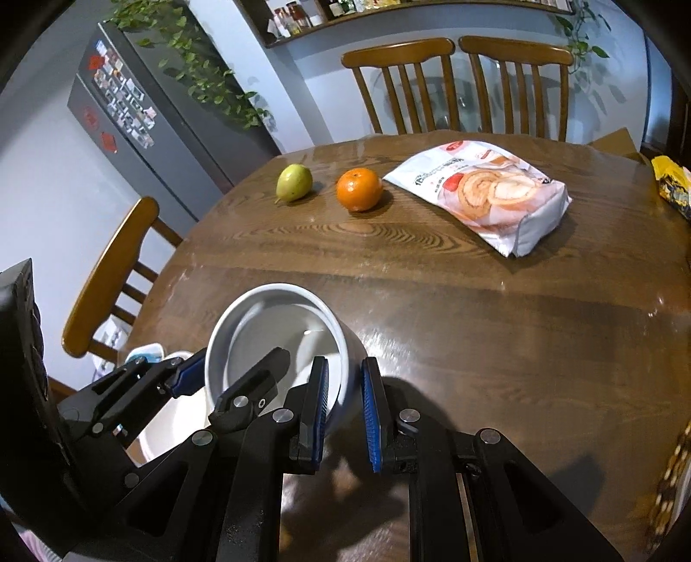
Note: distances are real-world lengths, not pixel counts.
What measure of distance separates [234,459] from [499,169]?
332 millimetres

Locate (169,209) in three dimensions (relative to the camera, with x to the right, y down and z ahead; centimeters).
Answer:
(-110.3, -55.3, 136.6)

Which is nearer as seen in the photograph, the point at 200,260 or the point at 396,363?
the point at 396,363

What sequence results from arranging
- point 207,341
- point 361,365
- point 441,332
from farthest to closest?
1. point 207,341
2. point 441,332
3. point 361,365

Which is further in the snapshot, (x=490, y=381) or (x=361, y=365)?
(x=490, y=381)

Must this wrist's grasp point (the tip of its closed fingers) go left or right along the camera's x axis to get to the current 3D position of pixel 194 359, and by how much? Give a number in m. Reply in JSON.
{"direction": "left", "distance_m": 0.084}

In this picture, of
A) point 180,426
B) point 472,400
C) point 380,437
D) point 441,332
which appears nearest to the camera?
point 380,437

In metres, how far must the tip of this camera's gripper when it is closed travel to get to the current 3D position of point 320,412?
0.046

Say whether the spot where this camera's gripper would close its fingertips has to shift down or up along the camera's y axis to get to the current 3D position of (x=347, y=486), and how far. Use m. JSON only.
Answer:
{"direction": "down", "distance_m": 0.121}

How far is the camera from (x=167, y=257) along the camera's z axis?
5.370ft

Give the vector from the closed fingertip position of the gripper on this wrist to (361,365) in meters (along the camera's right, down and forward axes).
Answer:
(0.007, -0.005, -0.011)

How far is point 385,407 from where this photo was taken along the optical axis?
0.281ft

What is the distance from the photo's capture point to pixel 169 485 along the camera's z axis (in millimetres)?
47

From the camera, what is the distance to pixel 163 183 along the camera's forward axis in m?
1.145

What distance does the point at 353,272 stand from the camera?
0.297m

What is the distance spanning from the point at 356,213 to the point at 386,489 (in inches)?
12.61

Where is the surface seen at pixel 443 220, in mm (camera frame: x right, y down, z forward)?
(119, -89, 291)

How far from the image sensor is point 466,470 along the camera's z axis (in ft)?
0.209

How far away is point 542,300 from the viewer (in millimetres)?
200

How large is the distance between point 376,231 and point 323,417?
10.48 inches

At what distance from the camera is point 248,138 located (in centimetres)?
114.9

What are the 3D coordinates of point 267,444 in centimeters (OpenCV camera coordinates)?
(-2.2, 4.3, 6.6)

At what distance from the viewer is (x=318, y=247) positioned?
0.339 meters

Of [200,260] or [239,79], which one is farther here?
[239,79]

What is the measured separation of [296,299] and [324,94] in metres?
1.402

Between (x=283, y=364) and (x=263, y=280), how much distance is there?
8.75 inches

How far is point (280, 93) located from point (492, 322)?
51.98 inches
